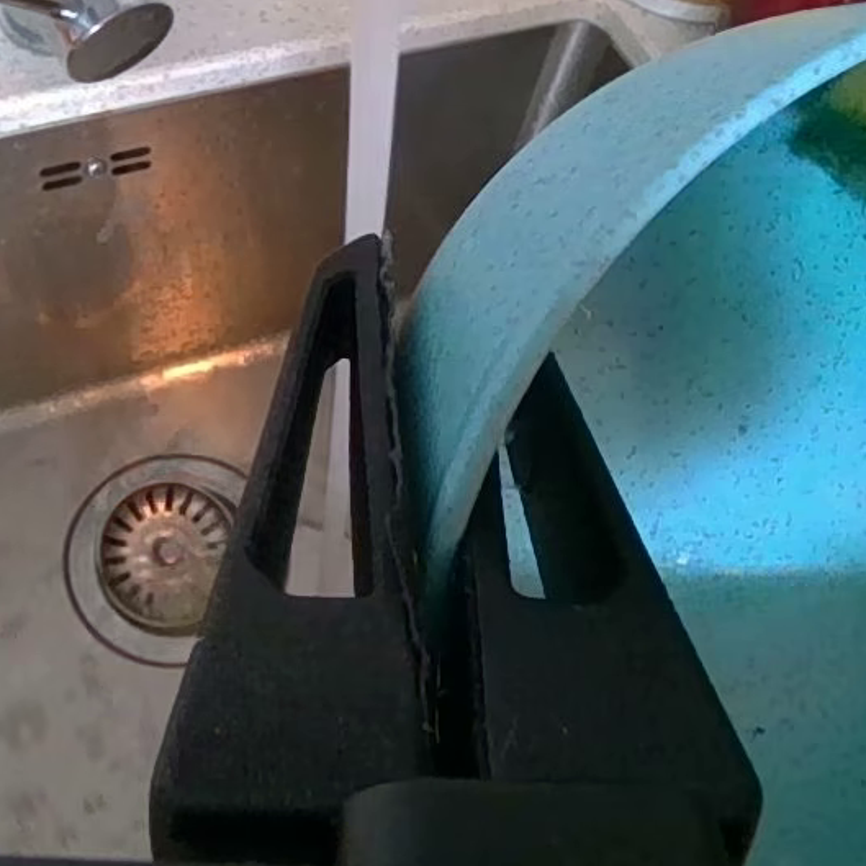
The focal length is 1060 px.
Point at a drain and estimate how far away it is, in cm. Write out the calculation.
Position in the image: (146, 542)
Opposite edges: (112, 647), (176, 455)
Apparent size = √((176 − 112)² + (647 − 455)²) = 202 px
True size ≈ 10.6 cm
Depth = focal length × true size / apparent size = 1060 × 10.6 / 202 = 55.6 cm
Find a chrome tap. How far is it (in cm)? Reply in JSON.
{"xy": [89, 13], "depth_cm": 37.5}
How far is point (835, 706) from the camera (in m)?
0.181
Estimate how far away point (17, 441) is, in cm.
57.5
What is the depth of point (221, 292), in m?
0.567
